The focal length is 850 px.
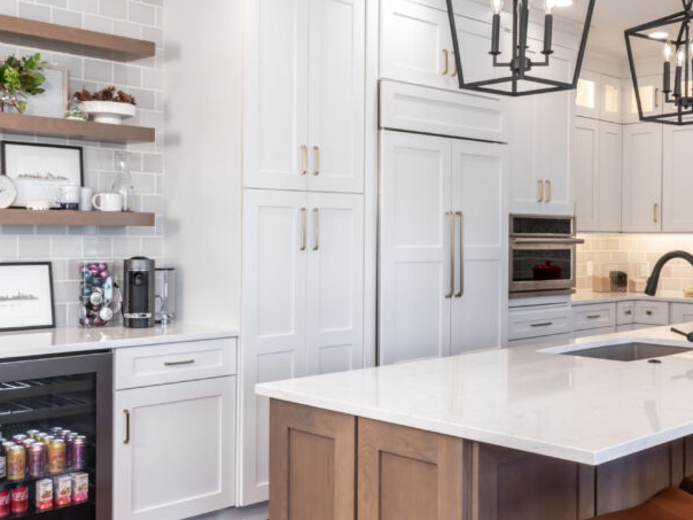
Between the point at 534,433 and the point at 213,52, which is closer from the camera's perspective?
the point at 534,433

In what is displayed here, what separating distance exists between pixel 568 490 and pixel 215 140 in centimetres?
234

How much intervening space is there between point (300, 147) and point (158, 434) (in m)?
1.45

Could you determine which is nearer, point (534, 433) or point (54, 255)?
point (534, 433)

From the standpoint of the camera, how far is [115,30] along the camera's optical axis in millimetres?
4088

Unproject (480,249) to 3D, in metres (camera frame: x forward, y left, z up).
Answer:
(4.91, -0.77, 0.06)

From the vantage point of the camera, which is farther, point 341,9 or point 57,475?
point 341,9

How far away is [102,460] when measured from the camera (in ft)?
11.2

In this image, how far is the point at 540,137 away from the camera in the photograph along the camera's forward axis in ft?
17.7

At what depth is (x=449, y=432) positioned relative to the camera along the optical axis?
1983 mm

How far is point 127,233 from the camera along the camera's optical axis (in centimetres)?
415

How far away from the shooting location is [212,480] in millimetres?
3827

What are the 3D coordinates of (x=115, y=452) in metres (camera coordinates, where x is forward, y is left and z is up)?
(3.47, 0.93, -0.78)

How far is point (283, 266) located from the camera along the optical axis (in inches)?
157

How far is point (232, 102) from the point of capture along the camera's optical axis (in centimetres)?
386

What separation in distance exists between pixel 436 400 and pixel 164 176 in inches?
96.6

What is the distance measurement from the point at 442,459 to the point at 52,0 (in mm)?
2921

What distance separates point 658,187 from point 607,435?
509 centimetres

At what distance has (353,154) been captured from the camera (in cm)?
425

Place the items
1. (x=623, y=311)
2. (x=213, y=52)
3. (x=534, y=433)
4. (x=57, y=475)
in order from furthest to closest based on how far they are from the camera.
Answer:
1. (x=623, y=311)
2. (x=213, y=52)
3. (x=57, y=475)
4. (x=534, y=433)

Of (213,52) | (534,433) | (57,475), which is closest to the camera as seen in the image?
(534,433)

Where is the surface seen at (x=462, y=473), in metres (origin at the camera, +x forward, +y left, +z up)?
(1.97, -0.27, -0.50)

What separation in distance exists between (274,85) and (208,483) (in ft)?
6.00
